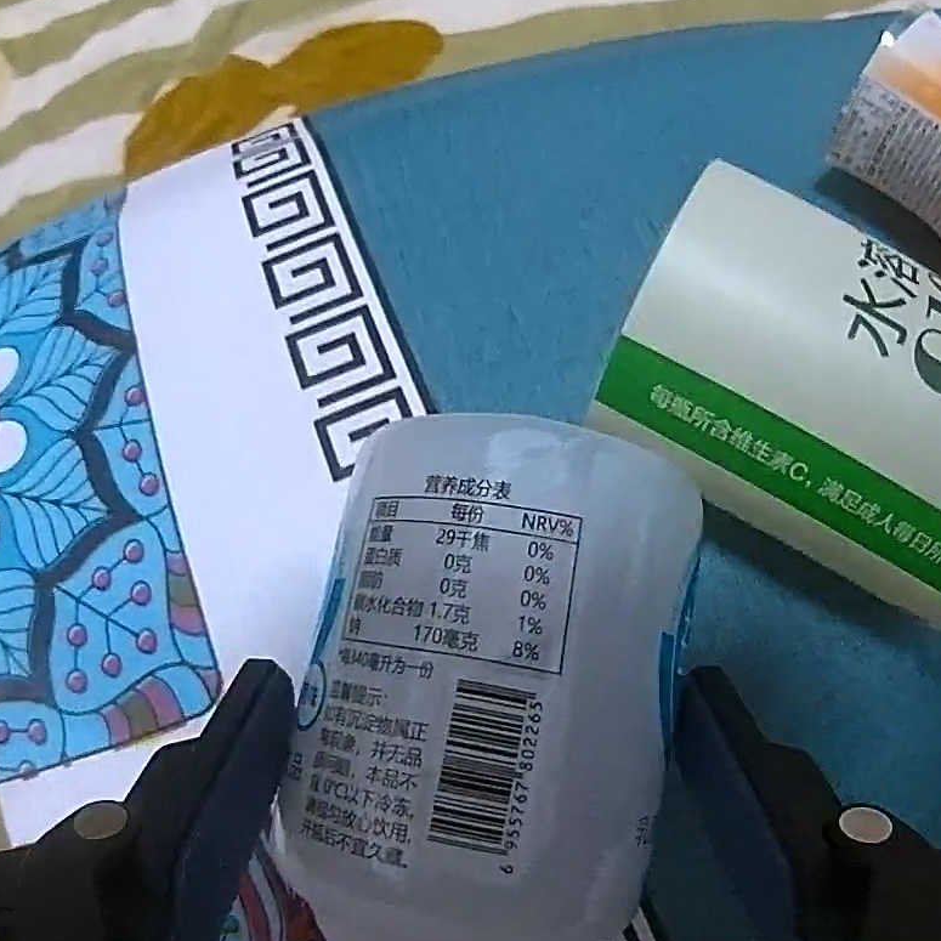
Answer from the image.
Prompt: In the image, should the blue cloth at (515,198) move up or down to reach the frosted cup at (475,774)?
Response: down

Prompt: Is the 10 centimeters finger gap too small to fit the frosted cup? Return a boolean.
Response: false

Prompt: Does the frosted cup have to move farther from or closer to the camera to get to the blue cloth at (515,198)?
Response: farther

